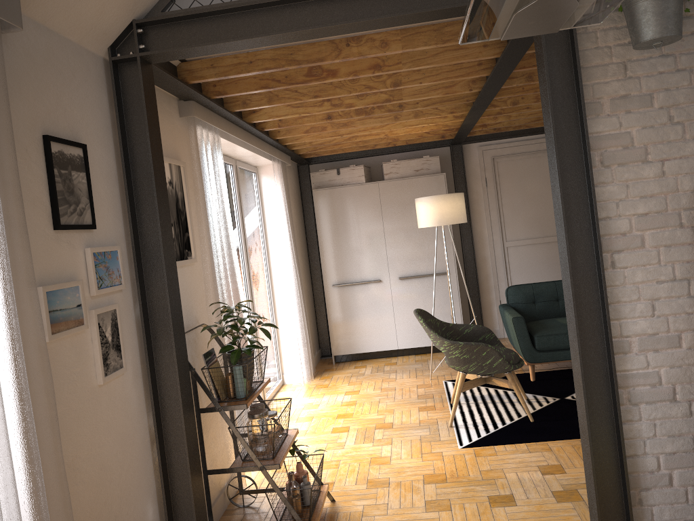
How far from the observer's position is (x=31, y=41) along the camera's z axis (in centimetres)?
211

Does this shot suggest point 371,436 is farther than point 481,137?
No

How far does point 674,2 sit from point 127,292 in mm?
2447

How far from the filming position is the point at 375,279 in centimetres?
677

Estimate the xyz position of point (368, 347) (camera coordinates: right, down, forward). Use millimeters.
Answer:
(241, 1273, 6787)

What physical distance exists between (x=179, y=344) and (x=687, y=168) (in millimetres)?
2276

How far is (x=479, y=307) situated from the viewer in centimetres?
714

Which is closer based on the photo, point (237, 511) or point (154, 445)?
point (154, 445)

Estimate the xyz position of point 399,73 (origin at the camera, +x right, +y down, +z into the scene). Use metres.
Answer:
(0.34, -1.04, 3.89)

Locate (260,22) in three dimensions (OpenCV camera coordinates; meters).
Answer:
(-0.37, -0.91, 2.59)

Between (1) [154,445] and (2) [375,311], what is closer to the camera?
(1) [154,445]

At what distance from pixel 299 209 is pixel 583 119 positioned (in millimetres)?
4940

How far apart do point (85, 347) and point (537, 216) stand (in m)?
5.92

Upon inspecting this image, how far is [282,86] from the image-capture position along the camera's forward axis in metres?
3.53

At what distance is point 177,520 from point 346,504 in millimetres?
1009

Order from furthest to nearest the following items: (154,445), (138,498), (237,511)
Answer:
(237,511) > (154,445) > (138,498)

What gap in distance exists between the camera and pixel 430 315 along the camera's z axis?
15.7 ft

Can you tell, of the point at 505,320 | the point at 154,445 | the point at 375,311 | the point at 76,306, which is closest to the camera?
the point at 76,306

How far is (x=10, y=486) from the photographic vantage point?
1632 mm

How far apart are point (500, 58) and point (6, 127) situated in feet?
8.27

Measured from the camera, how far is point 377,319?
677 cm

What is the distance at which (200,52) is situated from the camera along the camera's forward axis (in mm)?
2638

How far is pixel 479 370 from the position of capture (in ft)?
14.0
